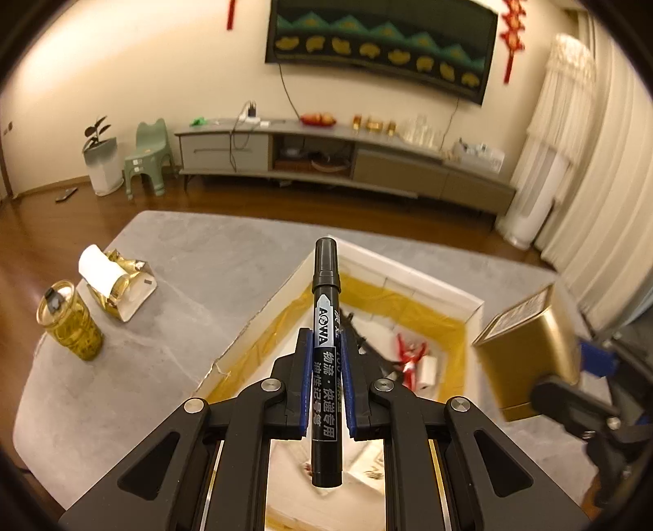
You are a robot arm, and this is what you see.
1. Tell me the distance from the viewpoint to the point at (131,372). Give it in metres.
approximately 0.259 m
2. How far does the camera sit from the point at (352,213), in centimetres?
approximately 146.8 cm
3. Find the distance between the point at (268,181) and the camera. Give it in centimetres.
approximately 167.0 cm
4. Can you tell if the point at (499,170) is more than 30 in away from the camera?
yep
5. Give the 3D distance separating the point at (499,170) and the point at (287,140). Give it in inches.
approximately 62.2 in
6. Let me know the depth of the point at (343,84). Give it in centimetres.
approximately 127.7 cm
